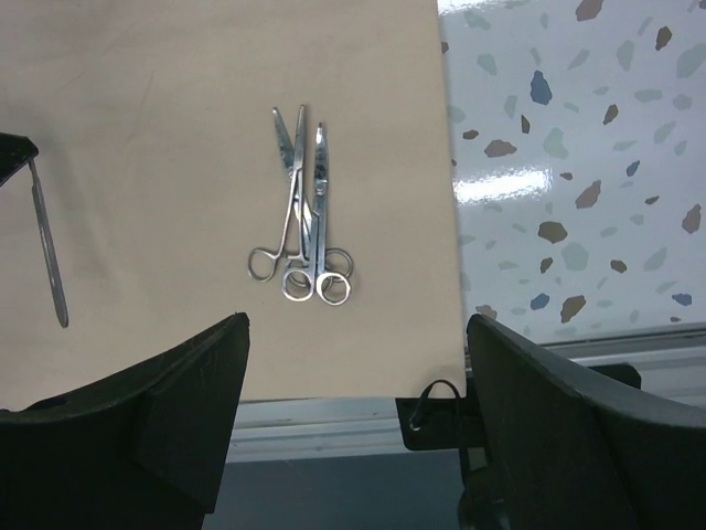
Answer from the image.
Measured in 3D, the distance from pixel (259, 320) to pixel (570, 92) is 28.9 cm.
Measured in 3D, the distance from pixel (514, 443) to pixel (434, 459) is 33.9 cm.
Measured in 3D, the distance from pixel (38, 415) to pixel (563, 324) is 35.4 cm.
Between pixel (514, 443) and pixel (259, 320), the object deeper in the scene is pixel (259, 320).
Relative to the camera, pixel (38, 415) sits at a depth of 6.0 cm.
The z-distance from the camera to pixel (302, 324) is 36.7 cm.
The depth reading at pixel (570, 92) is 28.1 cm.
